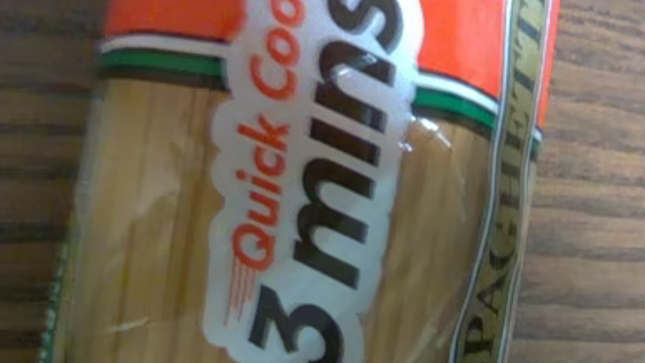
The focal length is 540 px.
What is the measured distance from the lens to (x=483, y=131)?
0.263 ft

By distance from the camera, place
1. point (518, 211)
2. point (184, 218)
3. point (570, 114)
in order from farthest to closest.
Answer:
1. point (570, 114)
2. point (518, 211)
3. point (184, 218)

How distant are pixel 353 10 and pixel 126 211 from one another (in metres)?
0.04

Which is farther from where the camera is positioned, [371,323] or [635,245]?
[635,245]

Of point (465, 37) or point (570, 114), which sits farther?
point (570, 114)

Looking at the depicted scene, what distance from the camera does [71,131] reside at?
4.02 inches

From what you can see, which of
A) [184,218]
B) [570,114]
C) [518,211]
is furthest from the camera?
[570,114]

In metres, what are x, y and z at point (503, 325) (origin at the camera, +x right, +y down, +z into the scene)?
(0.032, 0.026, 0.095)

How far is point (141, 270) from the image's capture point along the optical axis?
0.07 m

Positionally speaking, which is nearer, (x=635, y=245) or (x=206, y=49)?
(x=206, y=49)

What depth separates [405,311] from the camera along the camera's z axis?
2.97 inches

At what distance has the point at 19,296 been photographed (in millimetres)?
97

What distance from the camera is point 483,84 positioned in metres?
0.08

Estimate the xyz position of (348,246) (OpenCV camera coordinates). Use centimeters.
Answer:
(0.3, 0.9, 7.2)

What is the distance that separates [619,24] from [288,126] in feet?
0.40

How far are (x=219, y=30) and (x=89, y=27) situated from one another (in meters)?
0.05

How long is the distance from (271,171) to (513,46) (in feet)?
0.14

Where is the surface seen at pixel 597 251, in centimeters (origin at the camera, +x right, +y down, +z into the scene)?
(7.4, 1.9, 14.5)

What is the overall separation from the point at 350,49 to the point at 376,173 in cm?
1.6

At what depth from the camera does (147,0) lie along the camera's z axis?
7.1 cm

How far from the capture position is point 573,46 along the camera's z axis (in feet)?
0.47

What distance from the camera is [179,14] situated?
0.228 ft

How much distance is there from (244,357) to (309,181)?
0.02 m
